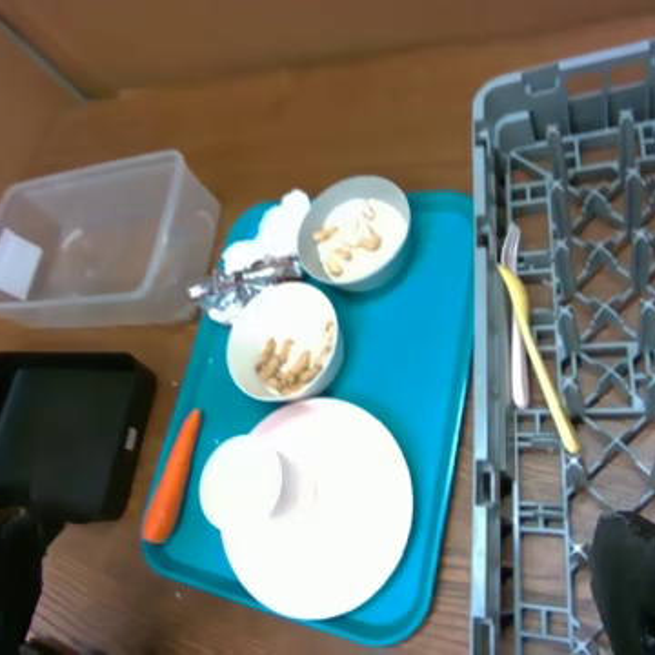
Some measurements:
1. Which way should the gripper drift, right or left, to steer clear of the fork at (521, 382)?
left
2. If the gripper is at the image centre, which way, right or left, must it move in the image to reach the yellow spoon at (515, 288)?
right
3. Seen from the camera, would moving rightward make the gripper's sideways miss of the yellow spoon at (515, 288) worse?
no
